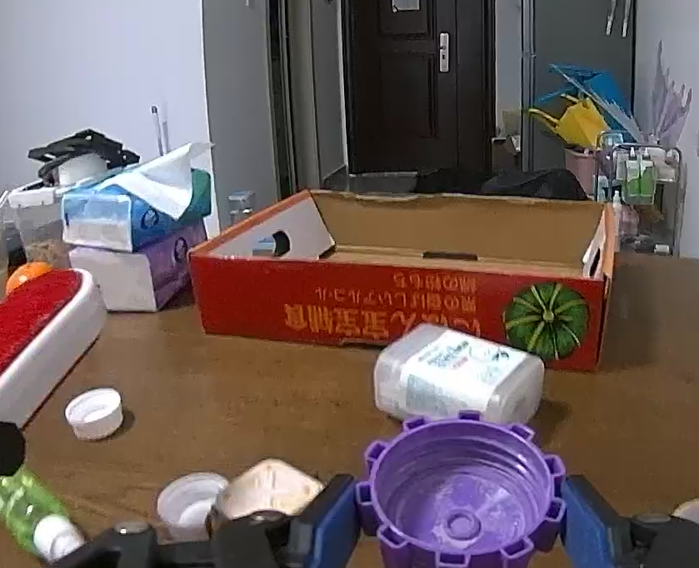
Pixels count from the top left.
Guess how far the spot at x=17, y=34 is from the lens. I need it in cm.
From the lens, the spot at x=17, y=34 is about 285.4 cm away.

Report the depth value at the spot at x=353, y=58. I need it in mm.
The distance between the lens and the spot at x=353, y=58 is 4721 mm.

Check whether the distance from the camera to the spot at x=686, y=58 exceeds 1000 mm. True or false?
True.

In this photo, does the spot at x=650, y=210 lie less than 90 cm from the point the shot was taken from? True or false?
False.

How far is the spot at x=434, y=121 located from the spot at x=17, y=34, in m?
Going straight from the spot at x=434, y=121 to the spot at x=17, y=34 covers 3.144 m.

